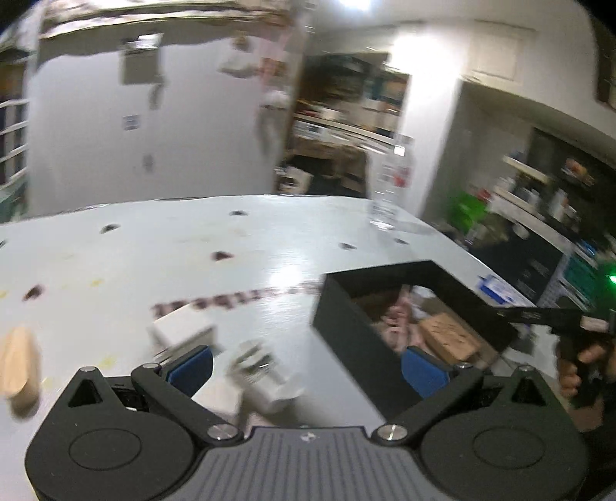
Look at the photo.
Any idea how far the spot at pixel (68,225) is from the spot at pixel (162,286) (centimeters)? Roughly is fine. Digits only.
29
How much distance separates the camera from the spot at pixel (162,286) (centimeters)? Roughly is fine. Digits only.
32
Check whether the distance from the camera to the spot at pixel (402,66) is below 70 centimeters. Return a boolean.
False
